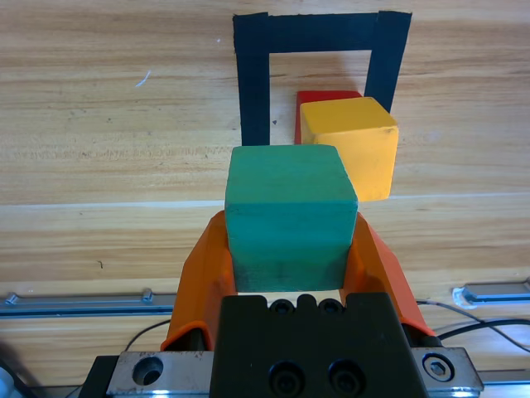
- the teal-green cube at (291, 201) how wide
A: 1.6 in B: 0.9 in C: 0.5 in D: 0.3 in
- A
- Which of the teal-green cube at (291, 201) and the yellow cube at (358, 126) is at the greater distance from the camera?
A: the teal-green cube B: the yellow cube
- B
